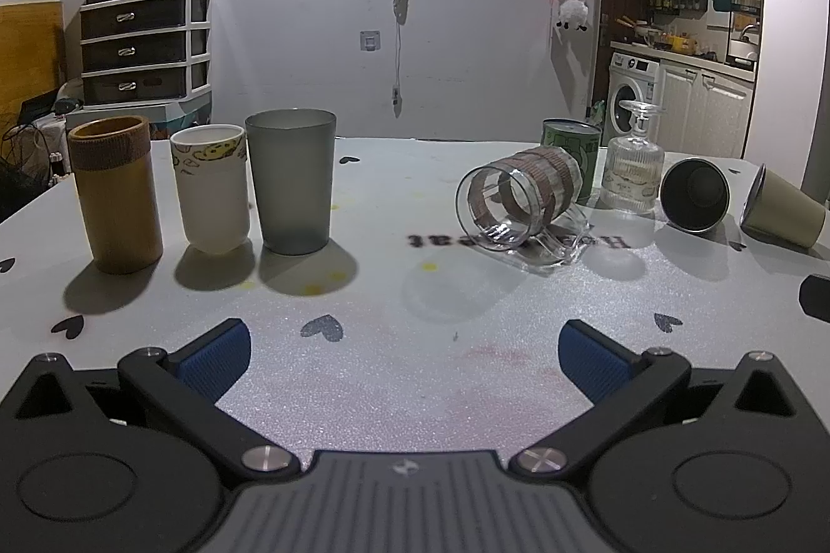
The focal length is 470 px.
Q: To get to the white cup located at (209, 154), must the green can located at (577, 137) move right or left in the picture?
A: Left
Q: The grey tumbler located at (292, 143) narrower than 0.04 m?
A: Nope
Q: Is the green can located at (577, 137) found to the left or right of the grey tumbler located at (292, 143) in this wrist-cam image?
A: Right
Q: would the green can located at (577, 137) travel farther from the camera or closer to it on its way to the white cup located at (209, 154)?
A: Closer
